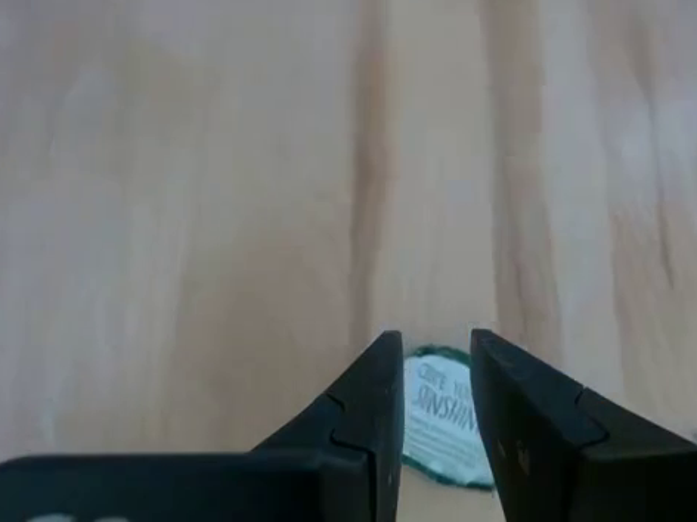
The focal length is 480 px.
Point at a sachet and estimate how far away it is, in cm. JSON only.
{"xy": [440, 416], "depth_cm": 12.9}
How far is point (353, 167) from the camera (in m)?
0.145
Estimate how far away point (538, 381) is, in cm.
7.7
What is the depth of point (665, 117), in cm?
18.6
